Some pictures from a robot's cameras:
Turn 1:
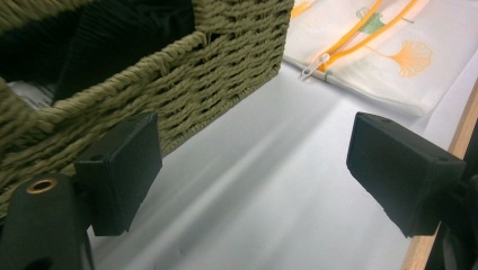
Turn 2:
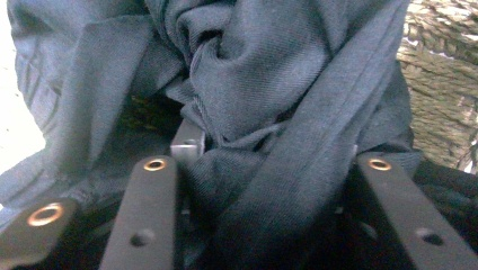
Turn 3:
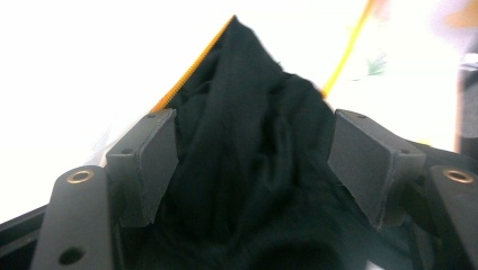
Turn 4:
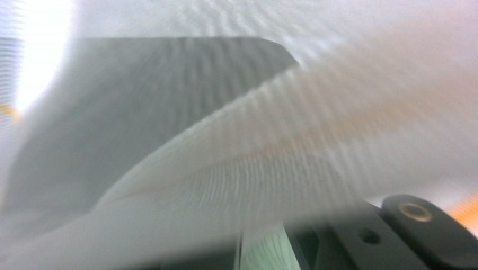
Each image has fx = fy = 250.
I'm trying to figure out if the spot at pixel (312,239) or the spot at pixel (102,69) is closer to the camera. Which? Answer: The spot at pixel (312,239) is closer.
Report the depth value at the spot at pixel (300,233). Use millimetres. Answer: Approximately 74 millimeters.
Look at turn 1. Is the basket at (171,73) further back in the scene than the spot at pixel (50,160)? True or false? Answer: True
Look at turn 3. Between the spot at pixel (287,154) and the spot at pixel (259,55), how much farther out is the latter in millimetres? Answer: About 46 millimeters further away.
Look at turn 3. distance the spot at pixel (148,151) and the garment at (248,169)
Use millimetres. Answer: They're about 90 millimeters apart.
